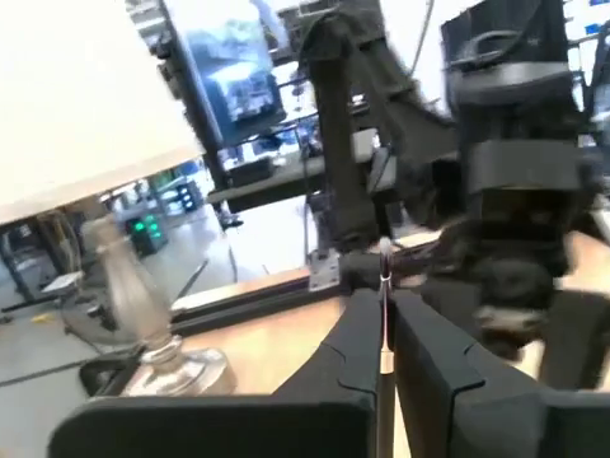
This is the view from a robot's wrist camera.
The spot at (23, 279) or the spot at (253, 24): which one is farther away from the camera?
The spot at (23, 279), by depth.
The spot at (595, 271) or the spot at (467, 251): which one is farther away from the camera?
The spot at (595, 271), by depth.
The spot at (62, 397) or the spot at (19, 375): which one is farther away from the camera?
The spot at (19, 375), by depth.
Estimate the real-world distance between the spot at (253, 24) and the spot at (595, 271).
134 cm
